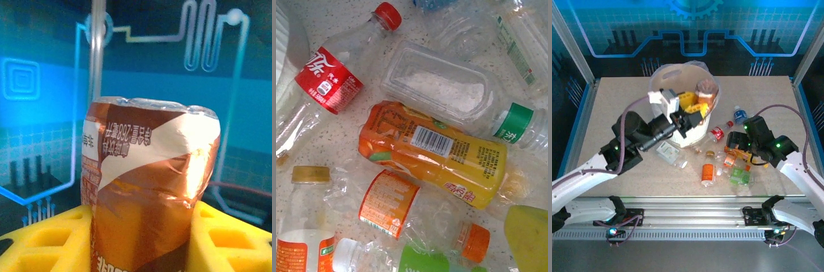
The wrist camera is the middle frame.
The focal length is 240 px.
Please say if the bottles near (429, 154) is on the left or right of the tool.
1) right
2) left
1)
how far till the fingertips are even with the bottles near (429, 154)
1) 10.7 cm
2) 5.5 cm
1)
